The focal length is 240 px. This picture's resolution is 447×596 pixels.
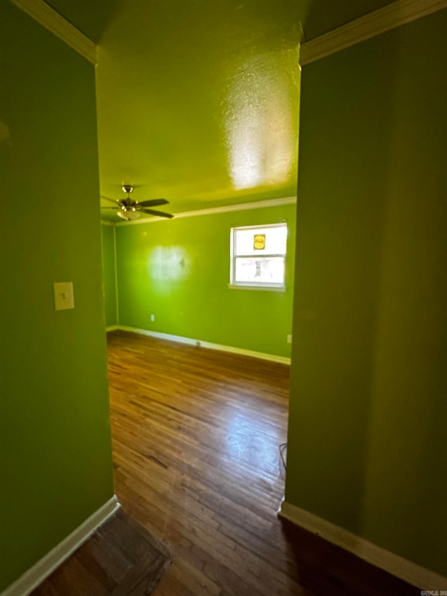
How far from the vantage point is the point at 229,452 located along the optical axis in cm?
189

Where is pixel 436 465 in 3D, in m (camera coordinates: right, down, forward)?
(0.90, 0.71, 1.02)

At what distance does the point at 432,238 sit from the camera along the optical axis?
965 millimetres

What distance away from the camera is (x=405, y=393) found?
106 centimetres

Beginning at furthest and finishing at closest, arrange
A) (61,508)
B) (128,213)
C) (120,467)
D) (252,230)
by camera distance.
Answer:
(252,230) > (128,213) > (120,467) > (61,508)

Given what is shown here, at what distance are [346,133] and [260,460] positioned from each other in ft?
6.92

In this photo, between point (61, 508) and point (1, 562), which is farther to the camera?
point (61, 508)

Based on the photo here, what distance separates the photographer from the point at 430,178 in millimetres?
954

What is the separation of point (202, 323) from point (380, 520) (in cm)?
367

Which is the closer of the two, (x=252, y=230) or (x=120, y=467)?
(x=120, y=467)

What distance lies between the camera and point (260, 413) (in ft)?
7.95

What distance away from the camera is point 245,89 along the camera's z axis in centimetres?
151

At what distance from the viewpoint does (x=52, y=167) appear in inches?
41.7

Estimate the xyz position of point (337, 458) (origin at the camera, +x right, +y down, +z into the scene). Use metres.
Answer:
(0.58, 0.82, 1.23)

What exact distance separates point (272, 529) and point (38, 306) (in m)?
1.65

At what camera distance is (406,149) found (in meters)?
0.99

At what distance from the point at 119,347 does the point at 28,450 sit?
3.65 metres

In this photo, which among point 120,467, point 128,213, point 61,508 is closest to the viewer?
point 61,508

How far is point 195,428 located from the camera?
2158 mm

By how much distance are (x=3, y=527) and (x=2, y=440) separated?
14.2 inches

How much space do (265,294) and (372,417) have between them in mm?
2825

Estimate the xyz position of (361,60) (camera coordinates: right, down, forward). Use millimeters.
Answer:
(598, -1029, 1048)

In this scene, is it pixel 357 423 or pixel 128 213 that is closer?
pixel 357 423
